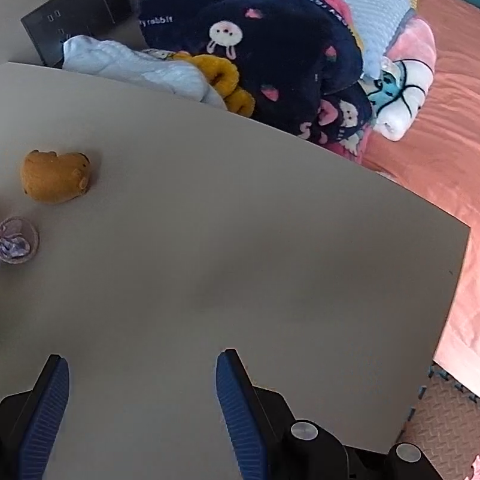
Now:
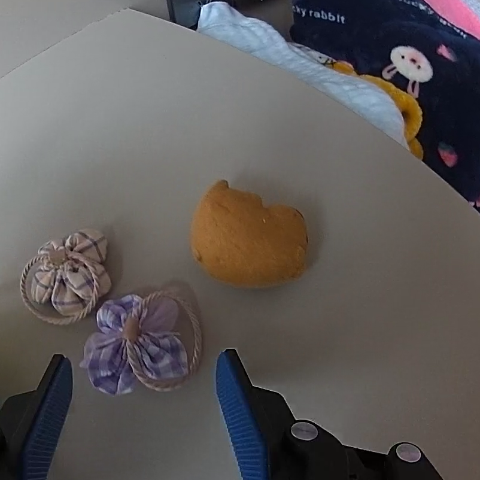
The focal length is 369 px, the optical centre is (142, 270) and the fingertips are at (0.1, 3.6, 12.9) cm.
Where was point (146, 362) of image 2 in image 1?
[4, 250]
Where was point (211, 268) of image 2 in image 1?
[32, 195]
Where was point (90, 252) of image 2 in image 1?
out of view
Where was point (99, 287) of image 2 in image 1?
out of view
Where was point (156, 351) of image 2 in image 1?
[8, 244]
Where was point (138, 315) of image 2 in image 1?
[0, 230]
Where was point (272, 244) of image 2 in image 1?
[56, 172]
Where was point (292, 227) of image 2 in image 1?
[72, 161]
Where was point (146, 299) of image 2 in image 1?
[5, 222]
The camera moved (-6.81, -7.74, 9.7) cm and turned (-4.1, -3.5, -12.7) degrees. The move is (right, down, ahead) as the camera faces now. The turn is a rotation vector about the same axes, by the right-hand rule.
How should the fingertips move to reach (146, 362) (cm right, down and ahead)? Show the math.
Same point in image 1: (4, 250)
Lens distortion: small
With the camera's turn undone = (4, 250) rotated by (4.1, 3.5, 12.7) degrees = (38, 197)
Shift in y = 197 − 362 = -165 px
Pixels from centre = 197 − 270 = -73 px
Depth = (focal length × move down − pixels from centre × move ahead) ÷ shift = (369 × (-7.74) − (-73) × 9.7) ÷ (-165) = (-2856.06 − (-708.1)) ÷ (-165) = -2147.96 ÷ (-165) = 13.0 cm
Right of the camera = (x − centre x) × depth ÷ focal length = (146 − 142) × 13.0 ÷ 369 = 0.1 cm
Down from the camera = (y − centre y) × depth ÷ focal length = (362 − 270) × 13.0 ÷ 369 = 3.2 cm
From the fingertips = (right, down, depth) − fingertips = (0.1, 3.2, 13.0) − (0.1, 3.6, 12.9) = (0.0, -0.4, 0.1) cm
Is that point where the fingertips would close? yes
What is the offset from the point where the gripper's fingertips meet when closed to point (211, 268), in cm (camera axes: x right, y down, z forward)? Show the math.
Same point in image 1: (32, 195)
Lens distortion: small
With the camera's turn undone = (32, 195) rotated by (4.1, 3.5, 12.7) degrees = (76, 148)
Shift in x = 76 − 211 = -135 px
Pixels from centre = 76 − 142 = -66 px
Depth = (focal length × move right − pixels from centre × move ahead) ÷ shift = (369 × (-6.81) − (-66) × 9.7) ÷ (-135) = (-2512.89 − (-640.2)) ÷ (-135) = -1872.69 ÷ (-135) = 13.9 cm
Right of the camera = (x − centre x) × depth ÷ focal length = (211 − 142) × 13.9 ÷ 369 = 2.6 cm
Down from the camera = (y − centre y) × depth ÷ focal length = (268 − 270) × 13.9 ÷ 369 = -0.1 cm
From the fingertips = (right, down, depth) − fingertips = (2.6, -0.1, 13.9) − (0.1, 3.6, 12.9) = (2.5, -3.7, 1.0) cm
Is that point where the fingertips would close? no
